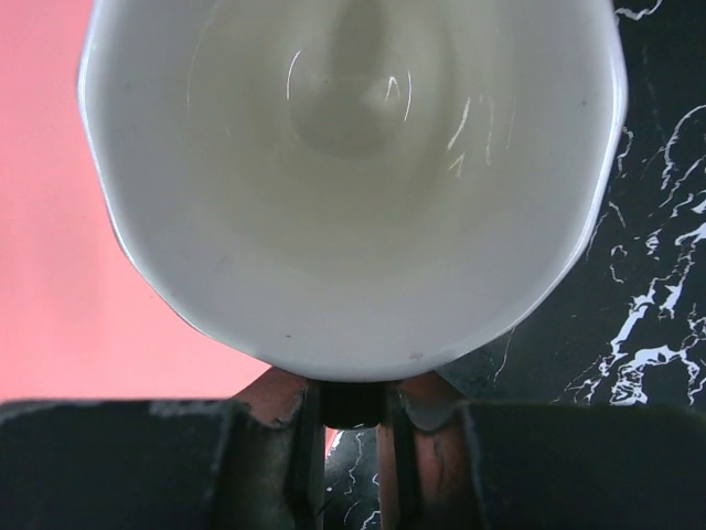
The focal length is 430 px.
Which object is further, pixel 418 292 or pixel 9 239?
pixel 9 239

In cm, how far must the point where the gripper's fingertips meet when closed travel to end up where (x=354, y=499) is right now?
21.6

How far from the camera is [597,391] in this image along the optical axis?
0.868 feet

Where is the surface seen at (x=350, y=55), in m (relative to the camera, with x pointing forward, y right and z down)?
(0.136, -0.002, -0.068)

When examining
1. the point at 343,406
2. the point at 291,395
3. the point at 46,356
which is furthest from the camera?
the point at 46,356

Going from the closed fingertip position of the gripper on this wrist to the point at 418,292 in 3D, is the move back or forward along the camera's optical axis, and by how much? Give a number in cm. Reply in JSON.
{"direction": "back", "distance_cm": 6.6}

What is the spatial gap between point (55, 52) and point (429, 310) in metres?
0.21

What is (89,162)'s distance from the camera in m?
0.21

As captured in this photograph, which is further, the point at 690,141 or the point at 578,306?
the point at 578,306

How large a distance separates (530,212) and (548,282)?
0.040 feet

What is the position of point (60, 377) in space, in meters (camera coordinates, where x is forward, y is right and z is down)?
(0.263, -0.183, 0.066)

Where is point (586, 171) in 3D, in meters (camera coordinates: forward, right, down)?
(0.065, 0.035, -0.015)

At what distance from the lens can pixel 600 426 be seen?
0.03 m

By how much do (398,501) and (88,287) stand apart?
233 mm

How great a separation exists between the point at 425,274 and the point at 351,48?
88mm

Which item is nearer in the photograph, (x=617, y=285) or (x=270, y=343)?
(x=270, y=343)

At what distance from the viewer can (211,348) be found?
0.827 feet

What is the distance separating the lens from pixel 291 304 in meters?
0.09

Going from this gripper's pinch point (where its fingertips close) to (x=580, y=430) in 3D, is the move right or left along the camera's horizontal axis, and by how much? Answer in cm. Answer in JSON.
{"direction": "right", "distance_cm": 1.9}

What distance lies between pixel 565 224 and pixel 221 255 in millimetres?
61

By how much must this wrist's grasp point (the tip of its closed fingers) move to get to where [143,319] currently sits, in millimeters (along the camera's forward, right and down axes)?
(95, -120, 9)

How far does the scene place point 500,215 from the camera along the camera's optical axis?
79mm

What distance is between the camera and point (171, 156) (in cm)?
7.5

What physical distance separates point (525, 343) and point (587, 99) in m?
0.21

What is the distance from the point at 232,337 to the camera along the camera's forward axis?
0.262 ft

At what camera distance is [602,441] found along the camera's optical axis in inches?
1.27

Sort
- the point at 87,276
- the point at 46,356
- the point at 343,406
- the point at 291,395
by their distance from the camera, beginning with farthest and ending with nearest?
the point at 46,356 > the point at 87,276 > the point at 343,406 > the point at 291,395
